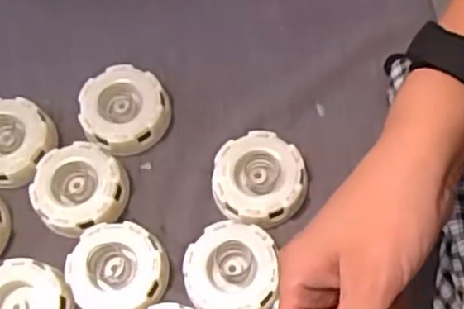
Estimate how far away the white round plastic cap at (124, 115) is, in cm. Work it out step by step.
Endpoints: (77, 115), (171, 114)
Actual span ≈ 6.6 cm
Span in pixels = √((171 − 77)² + (115 − 114)²) = 94 px
Focal length ≈ 660 px
Distance from the camera = focal length × actual span ÷ span in pixels = 660 × 6.6 ÷ 94 = 46.3 cm
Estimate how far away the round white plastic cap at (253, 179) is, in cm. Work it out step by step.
Endpoints: (264, 130), (264, 228)
Actual span ≈ 6.5 cm
Span in pixels = 228 − 130 = 98 px
Distance from the camera = focal length × actual span ÷ span in pixels = 660 × 6.5 ÷ 98 = 43.8 cm
